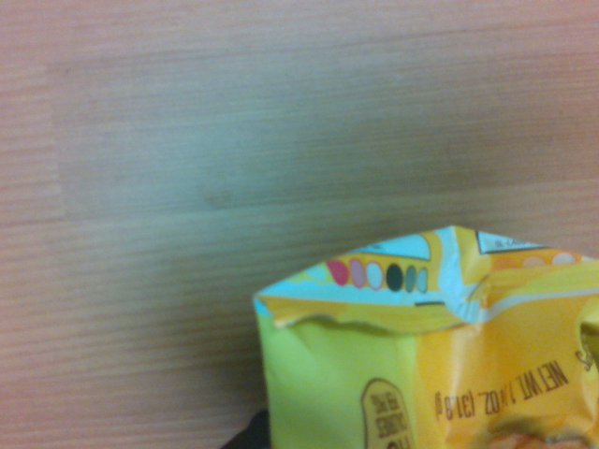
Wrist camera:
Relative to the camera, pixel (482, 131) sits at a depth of 5.3in.
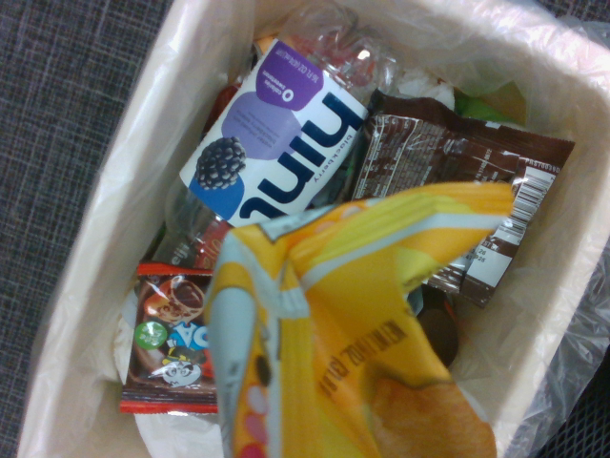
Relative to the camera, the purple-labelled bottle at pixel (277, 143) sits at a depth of 9.6in.
